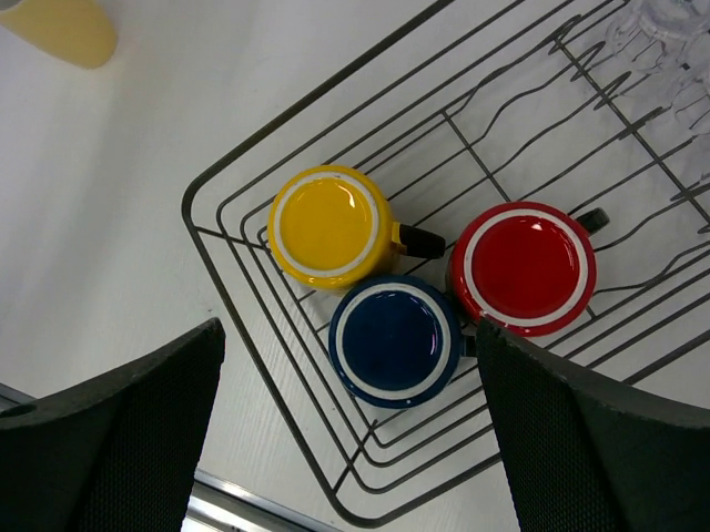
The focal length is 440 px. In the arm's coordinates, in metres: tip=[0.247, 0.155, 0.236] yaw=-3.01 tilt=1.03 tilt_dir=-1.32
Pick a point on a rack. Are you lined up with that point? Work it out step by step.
Rack: pixel (524, 113)
Spot straight below the gripper: (387, 331)
Error right in the picture ≈ 0.110 m
Error up in the picture ≈ 0.186 m
Picture right, in the arm's axes = (cos(yaw), sin(yaw)) = (cos(-3.01), sin(-3.01)) = (-0.991, -0.131)
Picture up, in the arm's axes = (-sin(yaw), cos(yaw)) = (0.131, -0.991)
Move = error right × picture right + error up × picture up = 0.110 × (-0.991, -0.131) + 0.186 × (0.131, -0.991) = (-0.085, -0.199) m
Goal = tip + move = (0.247, 0.155) + (-0.085, -0.199) = (0.162, -0.044) m
Distance to move = √((-0.085)² + (-0.199)²) = 0.216 m
Lined up (within 0.02 m)? 0.216 ≥ 0.02, so no
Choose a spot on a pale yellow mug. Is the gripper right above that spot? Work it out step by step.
Pale yellow mug: pixel (72, 30)
Spot straight below the gripper: (387, 331)
Error right in the picture ≈ -0.302 m
Error up in the picture ≈ 0.287 m
Picture right, in the arm's axes = (cos(yaw), sin(yaw)) = (cos(-3.01), sin(-3.01)) = (-0.991, -0.131)
Picture up, in the arm's axes = (-sin(yaw), cos(yaw)) = (0.131, -0.991)
Move = error right × picture right + error up × picture up = -0.302 × (-0.991, -0.131) + 0.287 × (0.131, -0.991) = (0.337, -0.245) m
Goal = tip + move = (0.247, 0.155) + (0.337, -0.245) = (0.584, -0.090) m
Distance to move = √(0.337² + (-0.245)²) = 0.417 m
Lined up (within 0.02 m)? 0.417 ≥ 0.02, so no
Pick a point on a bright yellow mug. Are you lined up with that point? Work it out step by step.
Bright yellow mug: pixel (336, 235)
Spot straight below the gripper: (387, 331)
Error right in the picture ≈ -0.030 m
Error up in the picture ≈ 0.061 m
Picture right, in the arm's axes = (cos(yaw), sin(yaw)) = (cos(-3.01), sin(-3.01)) = (-0.991, -0.131)
Picture up, in the arm's axes = (-sin(yaw), cos(yaw)) = (0.131, -0.991)
Move = error right × picture right + error up × picture up = -0.030 × (-0.991, -0.131) + 0.061 × (0.131, -0.991) = (0.038, -0.057) m
Goal = tip + move = (0.247, 0.155) + (0.038, -0.057) = (0.285, 0.098) m
Distance to move = √(0.038² + (-0.057)²) = 0.069 m
Lined up (within 0.02 m)? 0.069 ≥ 0.02, so no
